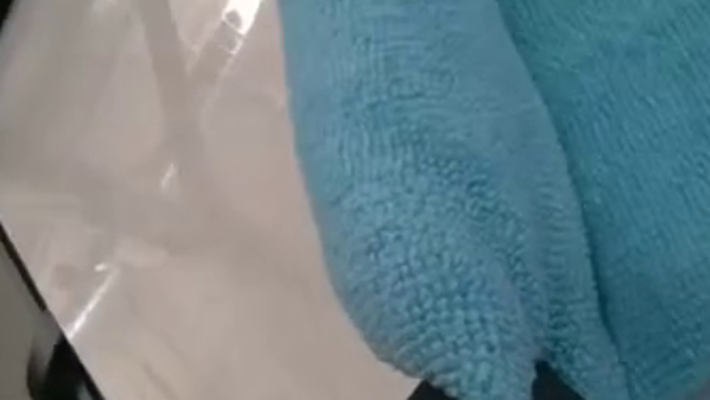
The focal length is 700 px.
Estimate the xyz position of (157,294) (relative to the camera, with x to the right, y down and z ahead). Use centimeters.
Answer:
(-6.9, 3.4, 25.3)

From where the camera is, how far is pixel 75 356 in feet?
0.948

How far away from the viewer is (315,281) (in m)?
0.196

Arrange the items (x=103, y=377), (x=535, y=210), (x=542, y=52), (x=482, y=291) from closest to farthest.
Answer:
(x=482, y=291) → (x=535, y=210) → (x=542, y=52) → (x=103, y=377)

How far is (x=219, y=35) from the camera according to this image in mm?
275

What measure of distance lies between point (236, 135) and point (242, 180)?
0.062ft

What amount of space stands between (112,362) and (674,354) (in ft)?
0.683

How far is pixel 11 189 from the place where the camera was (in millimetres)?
386

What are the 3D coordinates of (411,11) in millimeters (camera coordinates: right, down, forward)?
(12, -36, 138)

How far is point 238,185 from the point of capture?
0.776 feet

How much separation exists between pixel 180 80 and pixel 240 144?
59mm

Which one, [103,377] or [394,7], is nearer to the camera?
[394,7]

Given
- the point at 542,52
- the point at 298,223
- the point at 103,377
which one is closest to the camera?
the point at 542,52

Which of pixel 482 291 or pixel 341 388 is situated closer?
pixel 482 291

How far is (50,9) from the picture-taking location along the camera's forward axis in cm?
41.9

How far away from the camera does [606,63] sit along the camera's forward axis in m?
0.144

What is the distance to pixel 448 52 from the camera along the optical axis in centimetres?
13.4

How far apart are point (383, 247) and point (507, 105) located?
0.045m

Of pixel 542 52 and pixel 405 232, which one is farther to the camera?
pixel 542 52

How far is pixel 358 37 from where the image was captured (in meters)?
0.135

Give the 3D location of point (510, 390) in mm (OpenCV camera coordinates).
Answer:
(20, 25, 87)

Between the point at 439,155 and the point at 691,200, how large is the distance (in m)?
0.048

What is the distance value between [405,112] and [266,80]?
0.129 metres
